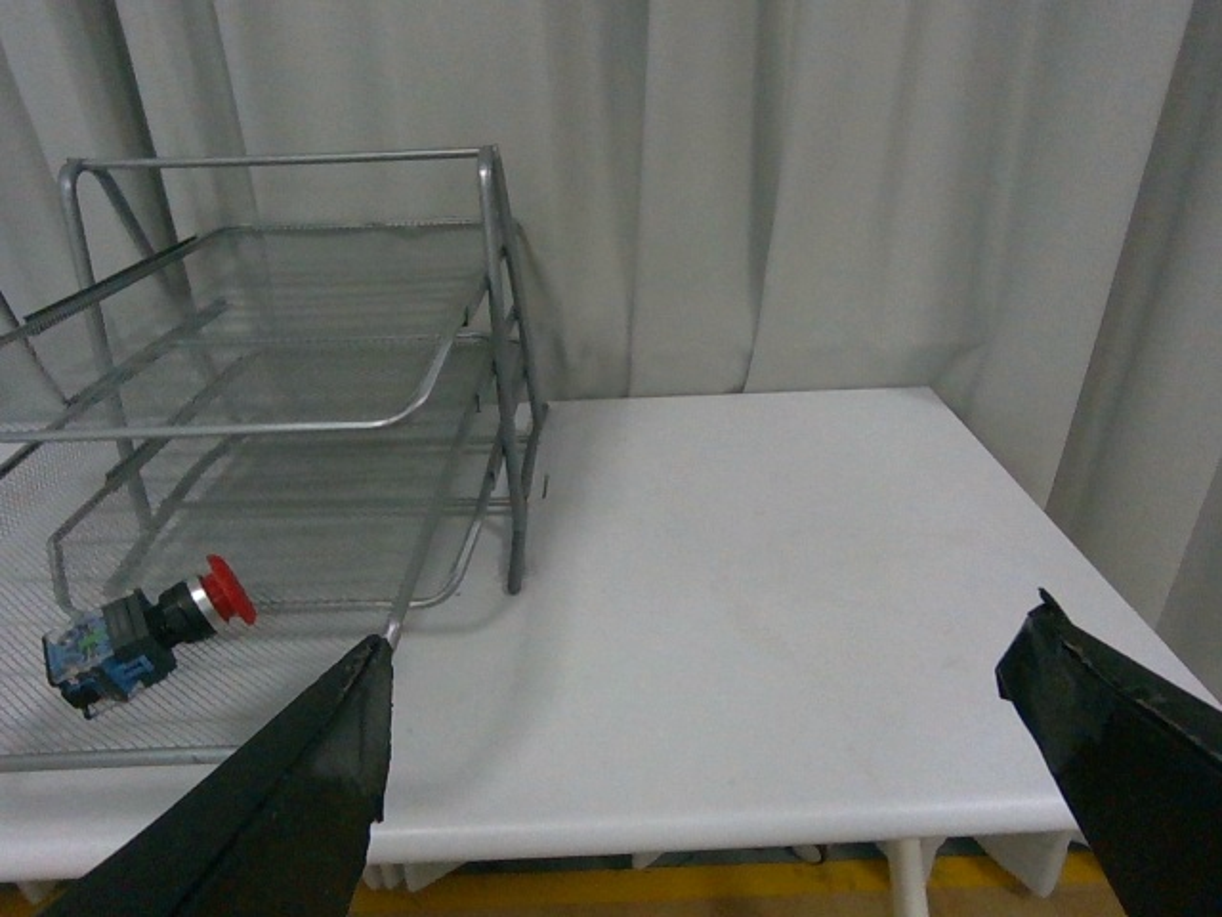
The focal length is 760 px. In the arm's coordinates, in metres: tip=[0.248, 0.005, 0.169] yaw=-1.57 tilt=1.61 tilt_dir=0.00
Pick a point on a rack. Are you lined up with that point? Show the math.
Rack: pixel (503, 365)
Where the gripper would land if lowered straight down: below the image
Error right in the image ~ -0.086 m
Error up in the image ~ 0.415 m
Image right, in the arm's axes = (cos(yaw), sin(yaw)) = (cos(-1.57), sin(-1.57)) = (0.001, -1.000)
Image up, in the arm's axes = (-sin(yaw), cos(yaw)) = (1.000, 0.001)
Move = error right * image right + error up * image up = -0.086 * (0.001, -1.000) + 0.415 * (1.000, 0.001) = (0.415, 0.086) m
Target = tip + move = (0.248, 0.005) + (0.415, 0.086) = (0.663, 0.091) m
Distance to move = sqrt(0.415**2 + 0.086**2) = 0.424 m
Lined up (within 0.02 m)? 0.424 >= 0.02, so no
